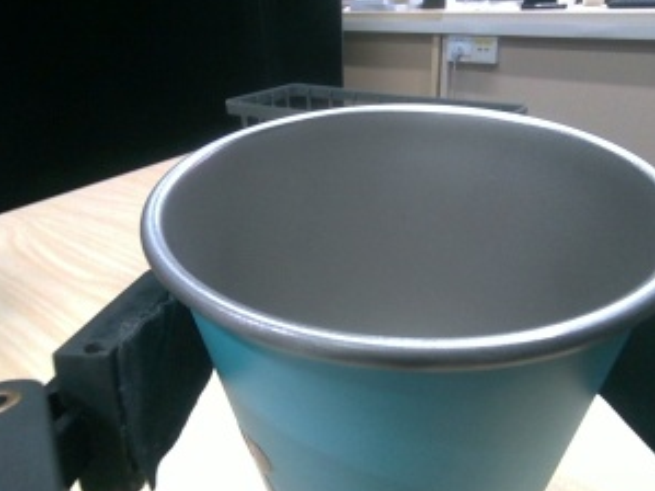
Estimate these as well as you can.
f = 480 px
- Based on this photo, what's the distance between pixel 334,69 and pixel 316,264, in centimetres? No need to be exact.
= 136
- Please give distance of pixel 419,189 from pixel 115,281. Give it in centimetres. No need to be exact.
= 30
- Assess if pixel 419,189 is at a larger distance from the camera than pixel 625,143.
= No.
